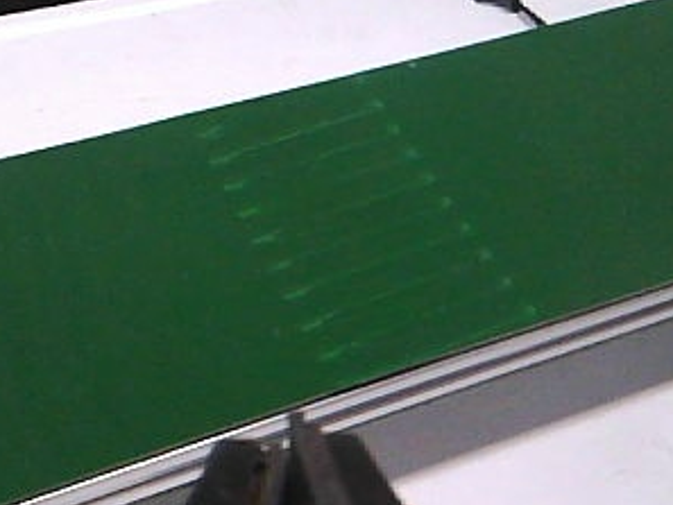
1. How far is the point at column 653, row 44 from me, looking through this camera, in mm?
498mm
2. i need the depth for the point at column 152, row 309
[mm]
383mm
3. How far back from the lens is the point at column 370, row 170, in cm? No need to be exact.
43cm
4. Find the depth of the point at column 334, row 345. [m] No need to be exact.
0.38m
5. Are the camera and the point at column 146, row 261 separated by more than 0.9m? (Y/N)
N
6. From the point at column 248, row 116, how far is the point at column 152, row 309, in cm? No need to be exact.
10cm
